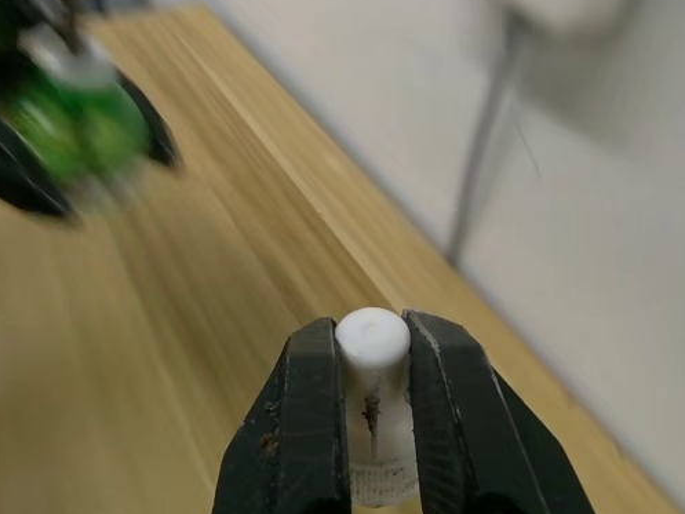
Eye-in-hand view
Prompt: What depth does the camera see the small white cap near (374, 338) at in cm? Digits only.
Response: 9.2

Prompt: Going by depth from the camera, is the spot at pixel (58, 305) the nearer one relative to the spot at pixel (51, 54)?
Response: No

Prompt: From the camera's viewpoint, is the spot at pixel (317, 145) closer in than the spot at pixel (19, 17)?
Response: No

